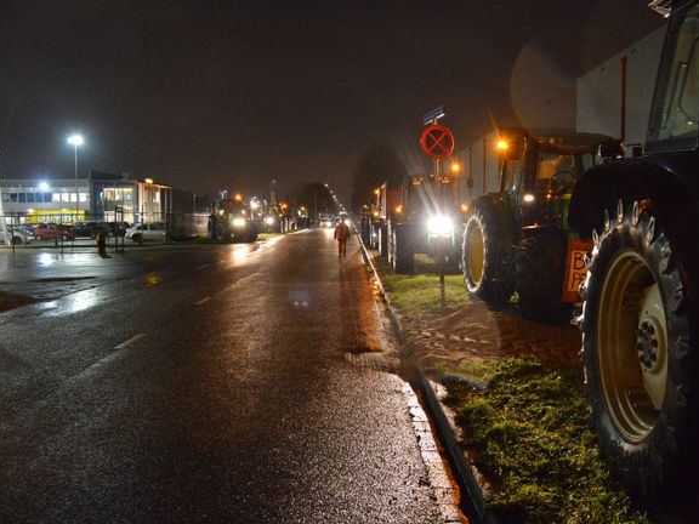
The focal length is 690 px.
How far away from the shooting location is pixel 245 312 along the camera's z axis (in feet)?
41.7

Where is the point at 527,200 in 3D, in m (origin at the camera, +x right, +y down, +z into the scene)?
(2.57, -0.89, 9.92)

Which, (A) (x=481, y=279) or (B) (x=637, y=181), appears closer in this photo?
(B) (x=637, y=181)

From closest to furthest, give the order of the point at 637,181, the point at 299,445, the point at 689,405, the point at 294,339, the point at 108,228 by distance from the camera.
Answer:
the point at 689,405
the point at 637,181
the point at 299,445
the point at 294,339
the point at 108,228

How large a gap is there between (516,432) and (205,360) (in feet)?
14.7

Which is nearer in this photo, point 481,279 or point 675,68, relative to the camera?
point 675,68

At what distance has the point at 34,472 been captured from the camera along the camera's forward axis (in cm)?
466

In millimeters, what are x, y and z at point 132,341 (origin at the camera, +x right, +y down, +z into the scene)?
(-3054, 1122, 9813)

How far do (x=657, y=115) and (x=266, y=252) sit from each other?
3022cm

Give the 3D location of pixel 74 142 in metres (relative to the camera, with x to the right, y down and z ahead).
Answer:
(-23.27, -10.12, 59.03)

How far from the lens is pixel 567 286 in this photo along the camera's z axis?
292 inches

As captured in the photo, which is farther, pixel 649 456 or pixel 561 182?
pixel 561 182

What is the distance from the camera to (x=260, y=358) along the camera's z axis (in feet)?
27.9

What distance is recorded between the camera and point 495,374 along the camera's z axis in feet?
22.4

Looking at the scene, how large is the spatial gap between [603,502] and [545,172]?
23.2 feet

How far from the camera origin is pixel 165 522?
384 centimetres

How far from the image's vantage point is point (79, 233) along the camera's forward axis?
55582 millimetres

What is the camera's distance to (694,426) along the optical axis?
2.94 m

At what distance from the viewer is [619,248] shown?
3.83m

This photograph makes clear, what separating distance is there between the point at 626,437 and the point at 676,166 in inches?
57.6

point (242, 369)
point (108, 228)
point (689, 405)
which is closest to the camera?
point (689, 405)

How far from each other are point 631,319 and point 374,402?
9.61 ft

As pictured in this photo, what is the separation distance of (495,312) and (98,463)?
7127 millimetres
